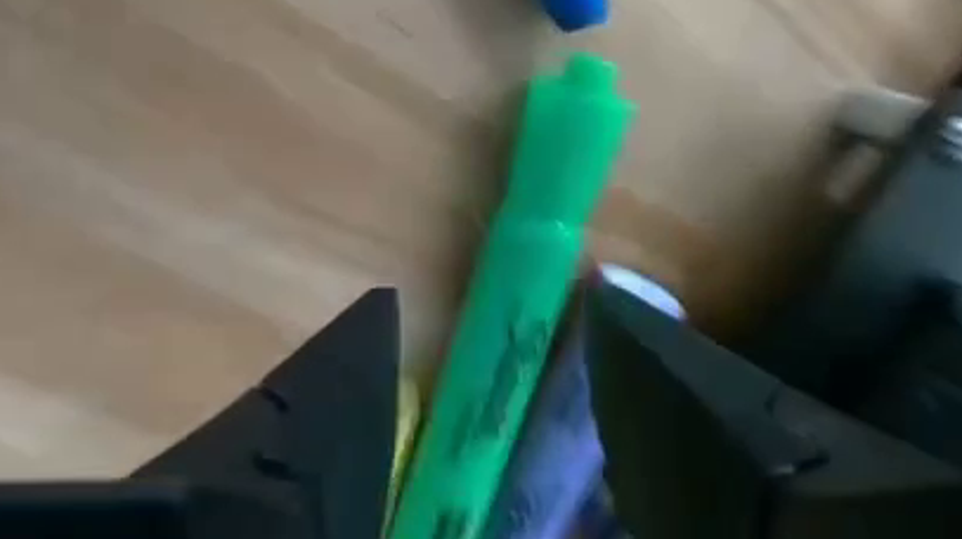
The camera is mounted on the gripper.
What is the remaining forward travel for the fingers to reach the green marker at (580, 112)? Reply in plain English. Around 3.7cm to go.
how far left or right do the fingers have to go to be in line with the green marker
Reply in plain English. That's 1.7cm right.
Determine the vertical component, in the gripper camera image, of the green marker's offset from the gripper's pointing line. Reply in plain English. Jog 2.0cm up.
